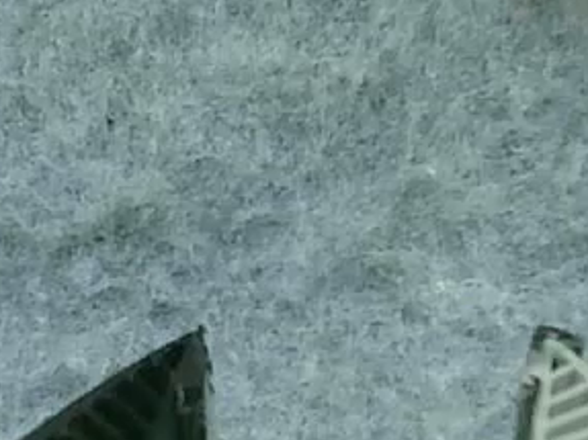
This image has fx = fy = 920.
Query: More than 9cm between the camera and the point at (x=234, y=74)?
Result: Yes
